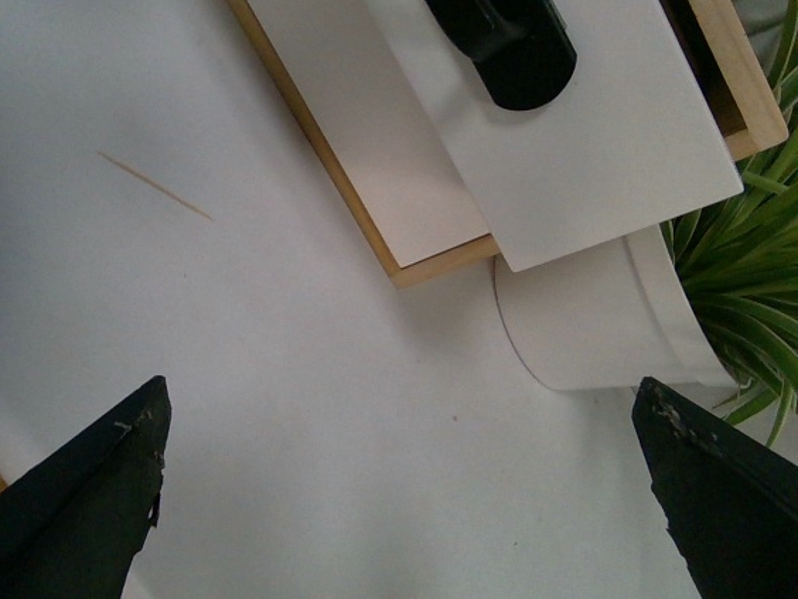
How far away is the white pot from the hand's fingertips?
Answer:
Approx. 0.332 metres.
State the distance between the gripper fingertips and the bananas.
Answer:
Not in frame.
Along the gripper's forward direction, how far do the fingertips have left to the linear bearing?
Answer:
Not in this picture.
